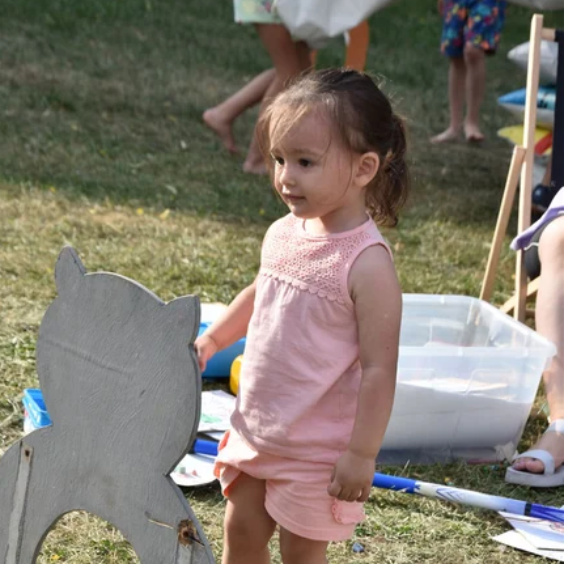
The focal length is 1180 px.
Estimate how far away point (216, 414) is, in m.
3.789
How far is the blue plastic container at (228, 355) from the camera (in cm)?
410.5
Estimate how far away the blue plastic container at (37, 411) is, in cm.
349.2
